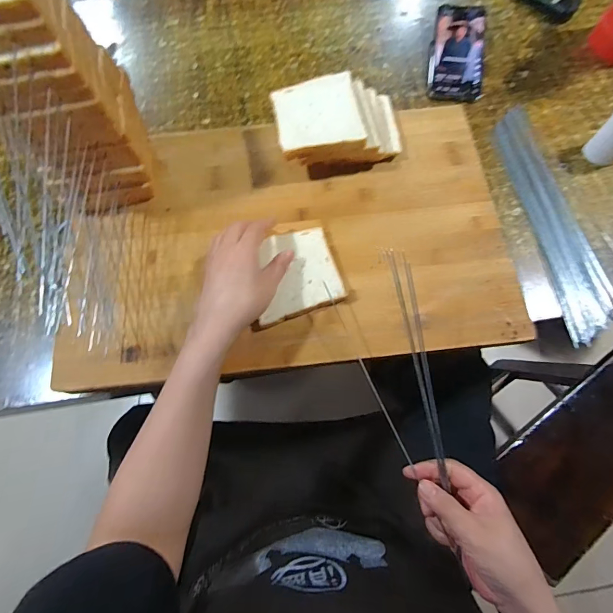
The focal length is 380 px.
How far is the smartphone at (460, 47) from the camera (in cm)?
58.7
